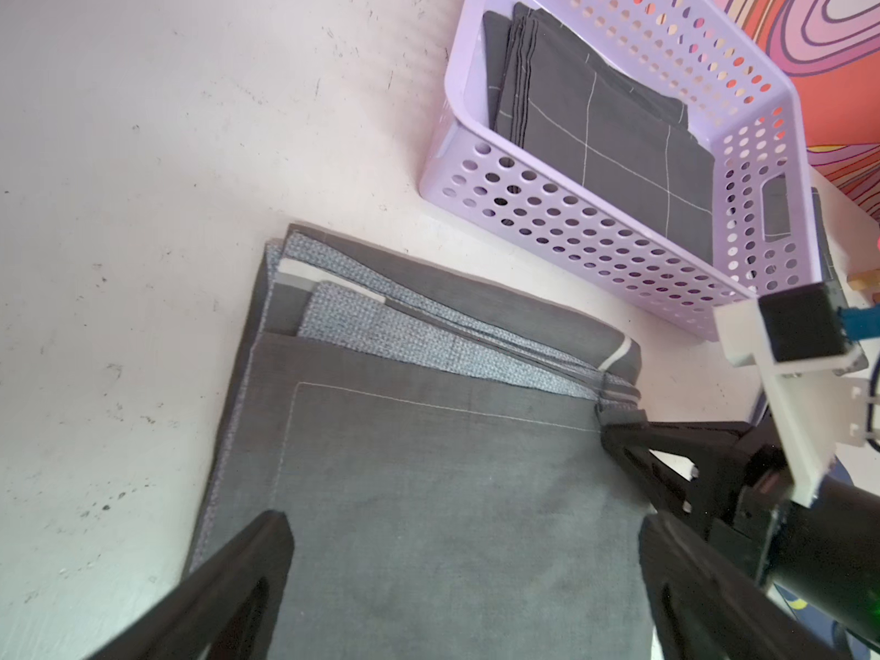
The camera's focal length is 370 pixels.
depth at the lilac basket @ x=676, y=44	34.8 centimeters
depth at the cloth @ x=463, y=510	19.9 centimeters
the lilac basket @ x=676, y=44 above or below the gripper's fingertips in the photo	above
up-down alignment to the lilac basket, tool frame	up: 15.2 centimeters
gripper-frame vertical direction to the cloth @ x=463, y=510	down
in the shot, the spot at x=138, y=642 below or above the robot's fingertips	below
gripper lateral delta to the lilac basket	right: 20.3 centimeters
